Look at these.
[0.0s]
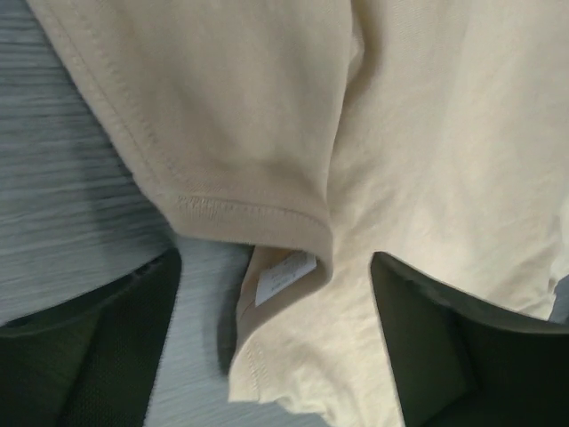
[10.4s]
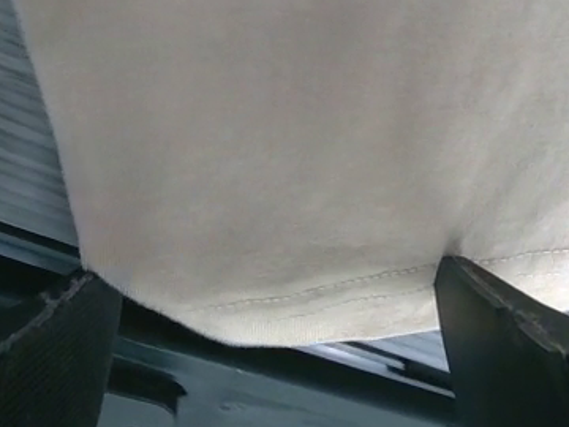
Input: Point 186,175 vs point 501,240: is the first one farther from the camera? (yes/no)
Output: no
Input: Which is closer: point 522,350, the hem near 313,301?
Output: Point 522,350, it seems.
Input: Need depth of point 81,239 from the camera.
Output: Looks like 5.3in.
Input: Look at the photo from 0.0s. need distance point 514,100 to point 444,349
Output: Best guess: 6.9in.
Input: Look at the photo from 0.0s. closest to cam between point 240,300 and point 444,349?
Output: I'd say point 444,349.
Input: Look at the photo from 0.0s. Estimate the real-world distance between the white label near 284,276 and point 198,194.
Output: Straight line: 2.1in.
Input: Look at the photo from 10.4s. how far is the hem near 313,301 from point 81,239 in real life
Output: roughly 2.1in
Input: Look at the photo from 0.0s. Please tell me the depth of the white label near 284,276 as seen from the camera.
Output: Looks like 6.1in.
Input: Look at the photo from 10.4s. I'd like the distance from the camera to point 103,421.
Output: 6.6in or so.
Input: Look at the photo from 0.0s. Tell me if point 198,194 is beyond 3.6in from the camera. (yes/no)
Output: yes
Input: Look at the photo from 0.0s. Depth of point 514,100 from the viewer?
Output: Looks like 7.8in.
